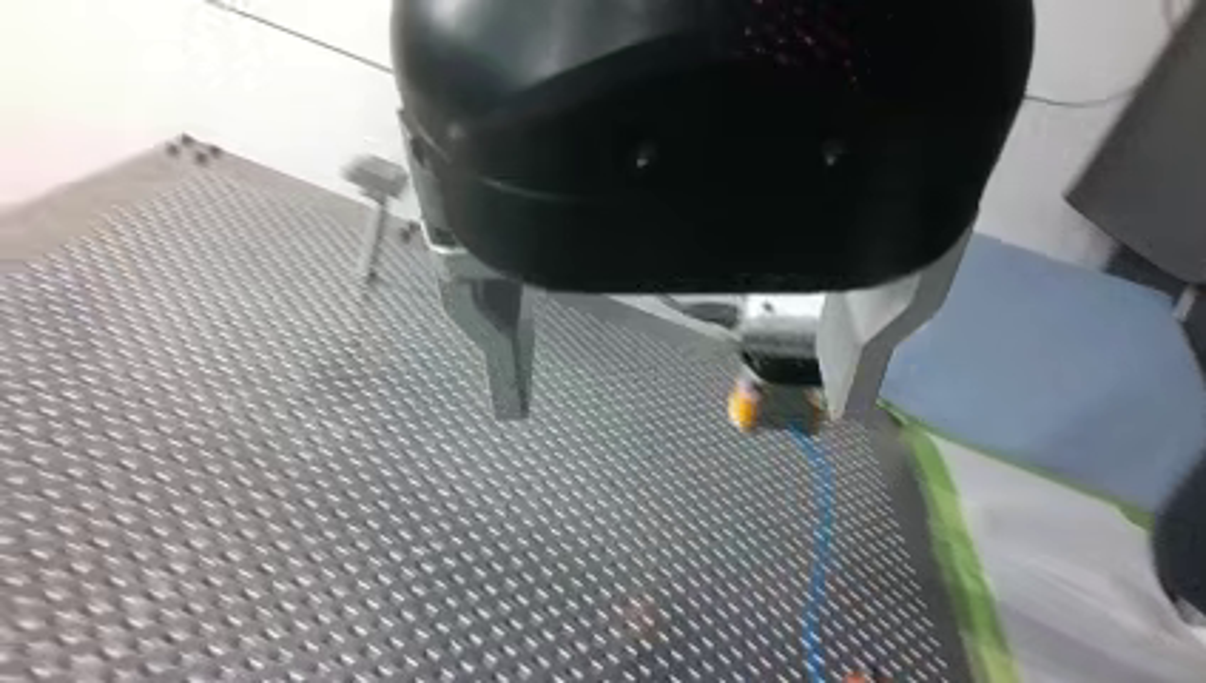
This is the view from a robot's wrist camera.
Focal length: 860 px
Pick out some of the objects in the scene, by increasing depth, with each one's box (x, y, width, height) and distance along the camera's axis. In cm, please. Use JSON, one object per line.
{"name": "green tape", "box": [902, 424, 116, 259], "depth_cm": 74.5}
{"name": "blue cable", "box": [788, 427, 45, 256], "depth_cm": 78.4}
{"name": "green tape", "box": [882, 401, 273, 131], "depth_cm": 98.7}
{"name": "blue mat", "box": [882, 236, 324, 273], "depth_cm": 117.2}

